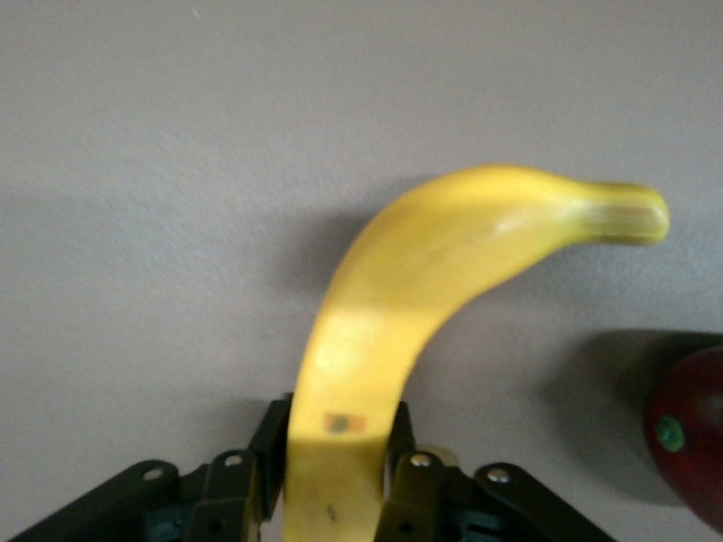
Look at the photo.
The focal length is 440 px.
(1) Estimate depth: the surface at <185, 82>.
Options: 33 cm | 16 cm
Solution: 16 cm
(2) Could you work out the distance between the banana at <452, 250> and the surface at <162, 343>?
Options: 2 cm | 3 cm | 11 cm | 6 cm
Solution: 11 cm
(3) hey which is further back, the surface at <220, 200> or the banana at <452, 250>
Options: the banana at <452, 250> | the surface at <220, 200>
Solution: the surface at <220, 200>
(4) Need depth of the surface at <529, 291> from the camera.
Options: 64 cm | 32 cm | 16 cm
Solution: 16 cm
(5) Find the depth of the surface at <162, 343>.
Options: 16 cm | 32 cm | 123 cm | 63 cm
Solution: 16 cm
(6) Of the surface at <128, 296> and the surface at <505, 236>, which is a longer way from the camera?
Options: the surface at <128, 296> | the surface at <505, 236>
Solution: the surface at <128, 296>
